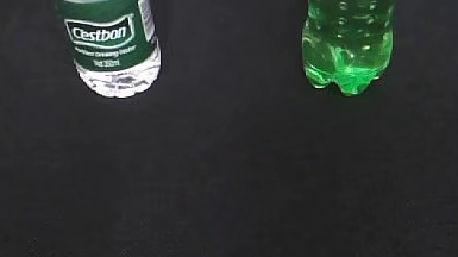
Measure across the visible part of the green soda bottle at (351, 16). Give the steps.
Real span ≈ 5.0 cm
Edges: (308, 14), (390, 19)
Span in pixels = √((390 - 308)² + (19 - 14)²) = 82 px
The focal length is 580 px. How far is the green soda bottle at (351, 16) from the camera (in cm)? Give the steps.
Distance from the camera = focal length × real span / span in pixels = 580 × 5.0 / 82 = 35.4 cm
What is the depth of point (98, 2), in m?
0.346
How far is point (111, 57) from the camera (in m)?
0.373
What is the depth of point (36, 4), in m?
0.462
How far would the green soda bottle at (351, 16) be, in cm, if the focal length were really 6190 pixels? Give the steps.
Distance from the camera = focal length × real span / span in pixels = 6190 × 5.0 / 82 = 377.4 cm
